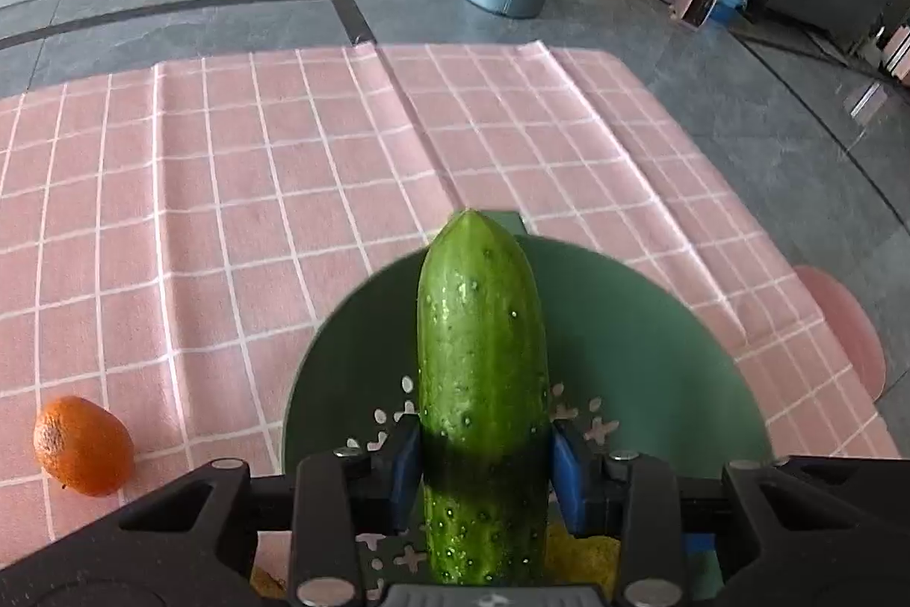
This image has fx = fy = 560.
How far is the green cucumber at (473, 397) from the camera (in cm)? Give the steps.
Real size ≈ 3.4 cm
Edge pixels: (417, 397), (549, 397)
Size in pixels = 549 - 417 = 132 px
Depth = focal length · real size / size in pixels = 560 · 3.4 / 132 = 14.4 cm
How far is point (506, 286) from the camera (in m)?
0.14
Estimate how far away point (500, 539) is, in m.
0.13
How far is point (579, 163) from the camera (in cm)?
40.9
